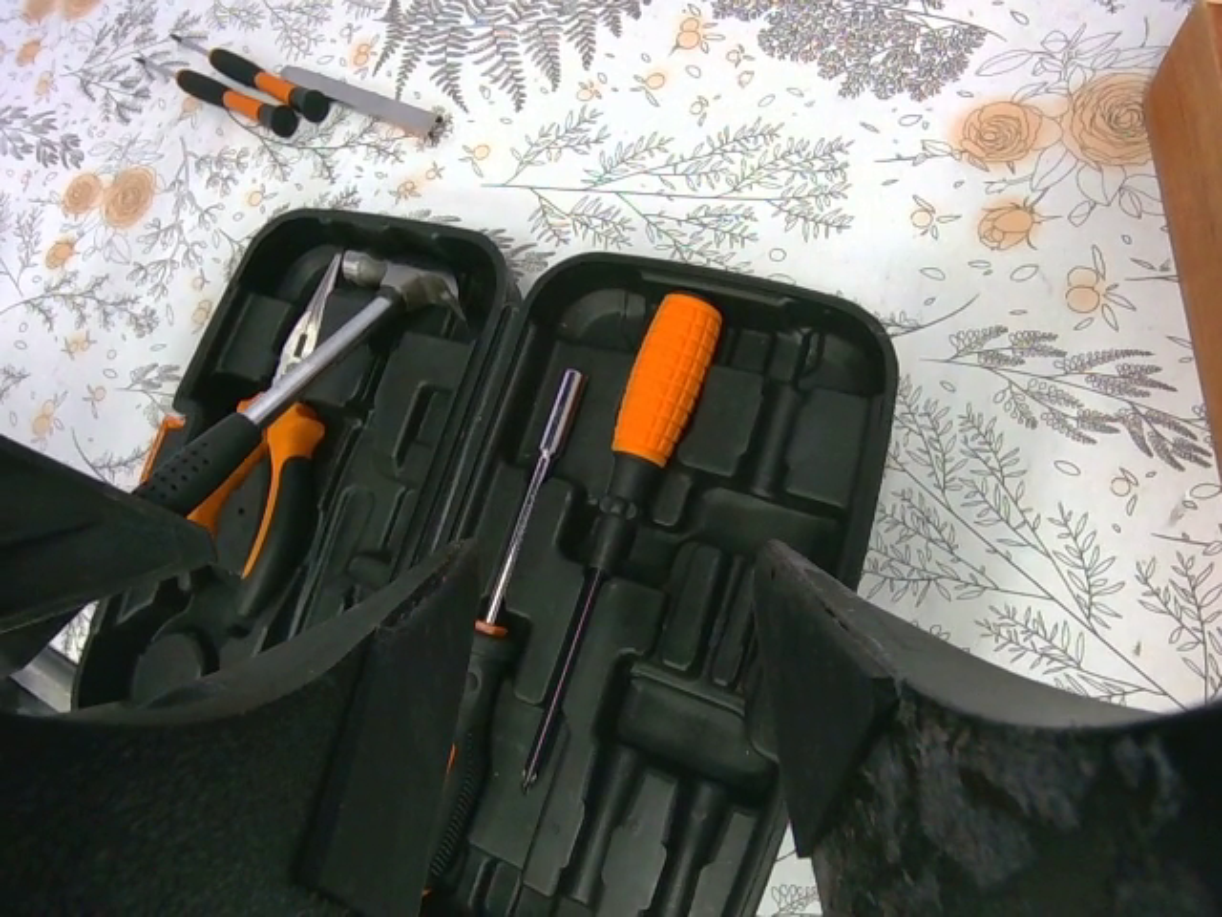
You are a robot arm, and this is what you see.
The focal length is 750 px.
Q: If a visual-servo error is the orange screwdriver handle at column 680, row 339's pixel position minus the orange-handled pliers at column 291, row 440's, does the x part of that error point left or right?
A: right
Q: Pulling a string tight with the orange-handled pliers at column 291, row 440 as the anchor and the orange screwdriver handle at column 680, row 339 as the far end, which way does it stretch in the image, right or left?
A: right
